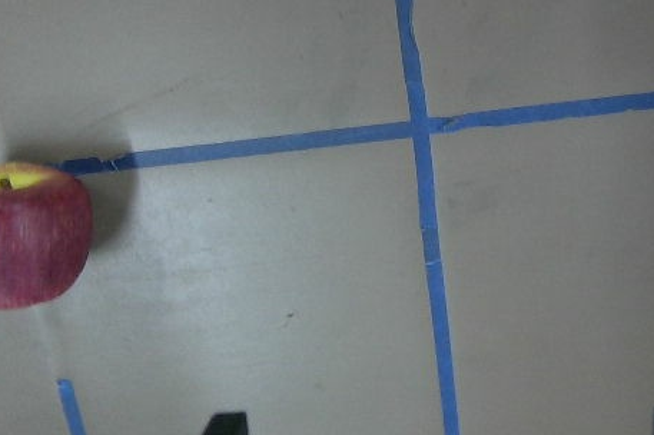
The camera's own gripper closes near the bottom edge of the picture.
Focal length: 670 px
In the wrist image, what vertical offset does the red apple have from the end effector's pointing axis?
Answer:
Shift 2.1 centimeters up to line up.
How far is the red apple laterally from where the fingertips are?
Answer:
Maybe 20.6 centimeters left.
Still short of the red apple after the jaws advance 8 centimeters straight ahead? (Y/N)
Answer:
Y
